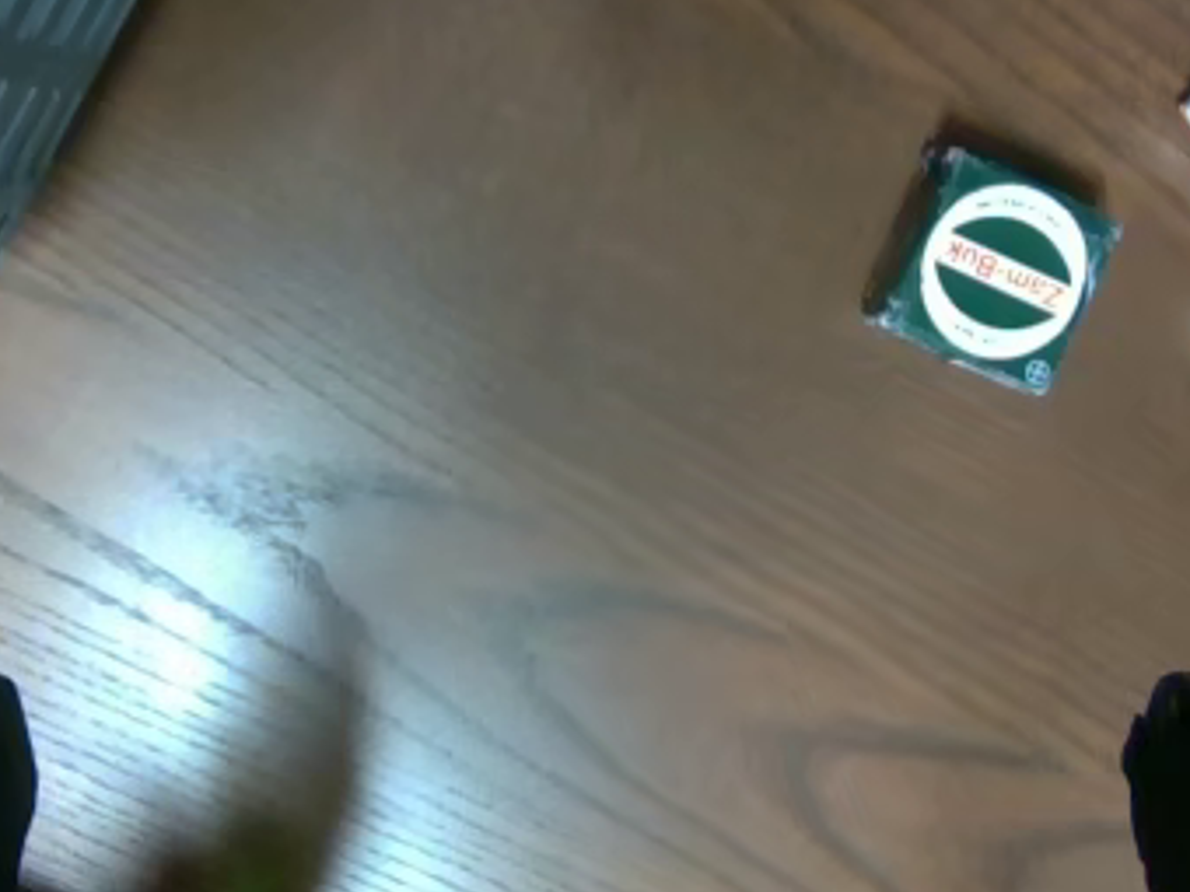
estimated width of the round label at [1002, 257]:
5.4 centimeters
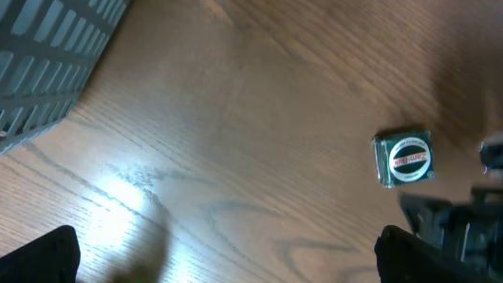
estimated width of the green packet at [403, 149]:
6.6 centimeters
